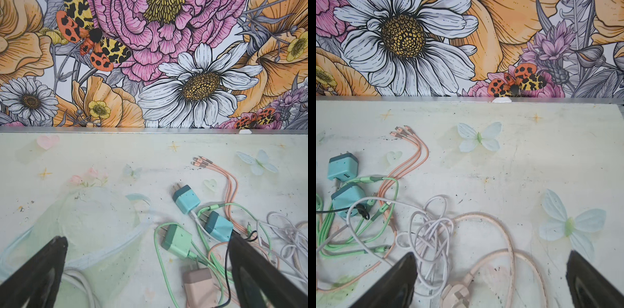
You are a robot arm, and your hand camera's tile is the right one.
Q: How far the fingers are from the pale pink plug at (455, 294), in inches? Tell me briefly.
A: Measured from the fingertips, the pale pink plug at (455, 294) is 6.6 in away.
